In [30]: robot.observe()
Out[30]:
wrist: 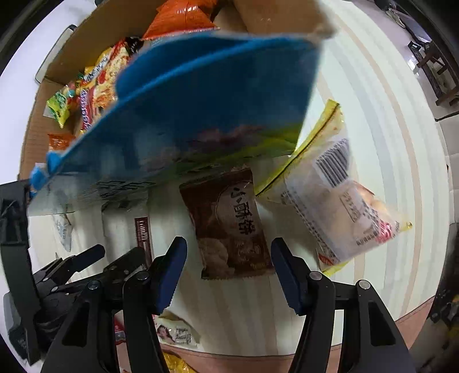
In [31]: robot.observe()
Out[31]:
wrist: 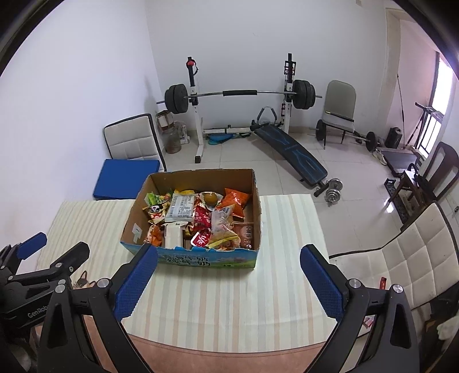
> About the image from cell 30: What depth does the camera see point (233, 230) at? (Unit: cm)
14.7 cm
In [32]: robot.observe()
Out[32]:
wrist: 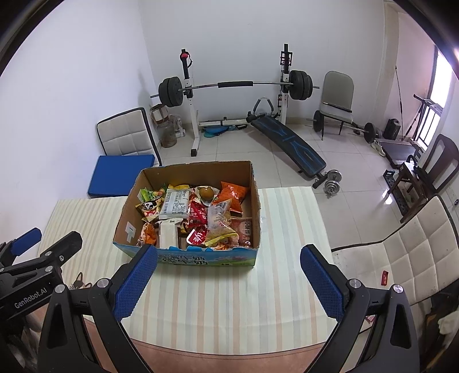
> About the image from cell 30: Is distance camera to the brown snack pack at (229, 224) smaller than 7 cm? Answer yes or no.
no
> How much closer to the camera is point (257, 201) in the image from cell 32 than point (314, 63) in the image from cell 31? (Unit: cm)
102.2 cm
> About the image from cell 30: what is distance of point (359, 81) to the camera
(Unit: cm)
11.2 cm
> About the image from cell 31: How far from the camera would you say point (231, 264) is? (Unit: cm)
40.1 cm
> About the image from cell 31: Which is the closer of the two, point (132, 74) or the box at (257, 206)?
the box at (257, 206)
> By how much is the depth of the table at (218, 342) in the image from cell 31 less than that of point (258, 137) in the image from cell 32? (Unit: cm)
165.4 cm
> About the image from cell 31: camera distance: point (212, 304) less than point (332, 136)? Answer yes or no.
yes
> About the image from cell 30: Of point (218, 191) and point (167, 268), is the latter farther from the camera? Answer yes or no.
no
